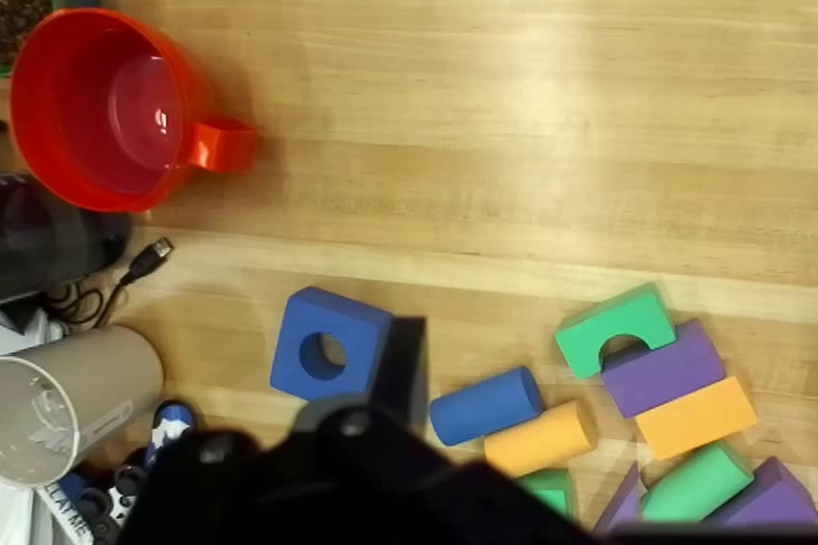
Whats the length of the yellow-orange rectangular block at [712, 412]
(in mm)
74 mm
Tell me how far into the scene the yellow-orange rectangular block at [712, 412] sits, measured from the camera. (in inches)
20.4 in
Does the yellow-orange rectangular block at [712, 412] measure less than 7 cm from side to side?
Yes
